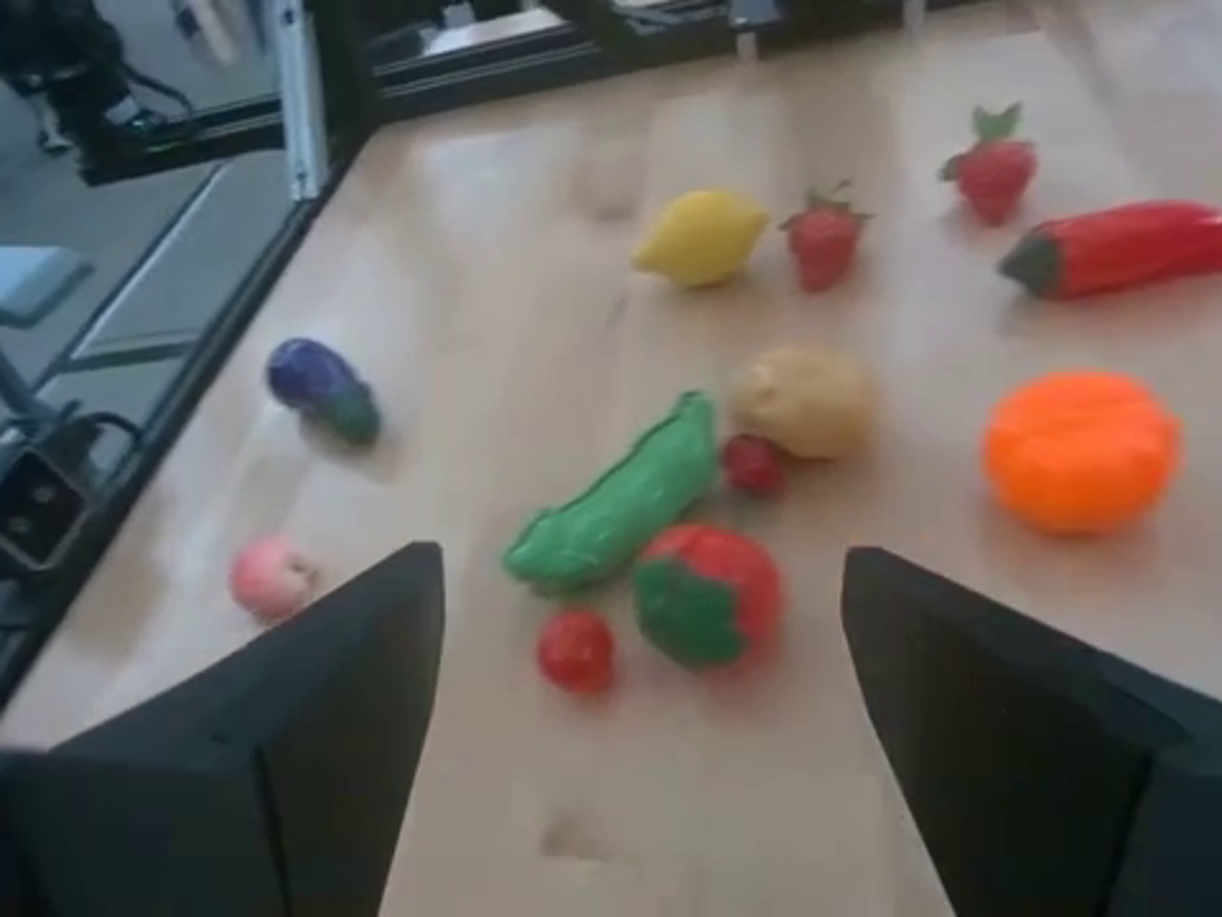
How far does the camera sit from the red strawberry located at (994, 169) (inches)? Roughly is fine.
around 14 inches
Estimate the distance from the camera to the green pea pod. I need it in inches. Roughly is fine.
around 11 inches
